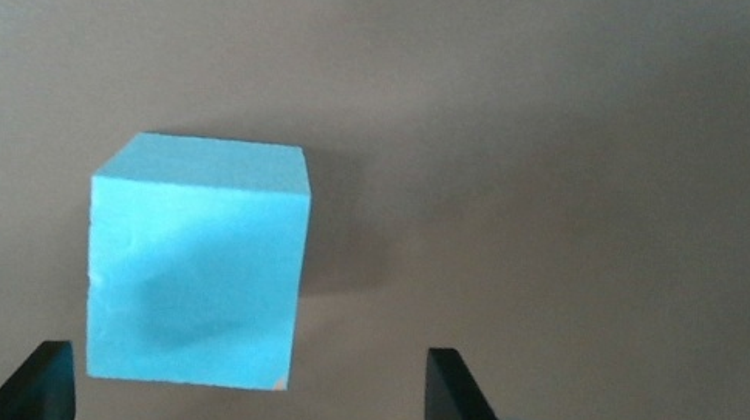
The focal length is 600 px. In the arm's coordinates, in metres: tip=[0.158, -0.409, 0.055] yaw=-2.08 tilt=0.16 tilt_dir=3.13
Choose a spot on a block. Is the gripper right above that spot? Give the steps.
Block: pixel (198, 220)
Where the gripper would land: (249, 362)
Error right in the picture ~ -0.012 m
Error up in the picture ~ 0.044 m
Picture right, in the arm's axes = (cos(yaw), sin(yaw)) = (cos(-2.08), sin(-2.08)) = (-0.487, -0.873)
Picture up, in the arm's axes = (-sin(yaw), cos(yaw)) = (0.873, -0.487)
Move = error right * picture right + error up * picture up = -0.012 * (-0.487, -0.873) + 0.044 * (0.873, -0.487) = (0.044, -0.011) m
Target = tip + move = (0.158, -0.409) + (0.044, -0.011) = (0.202, -0.420) m
Distance to move = sqrt(0.044**2 + (-0.011)**2) = 0.045 m
Lined up (within 0.02 m)? 0.045 >= 0.02, so no
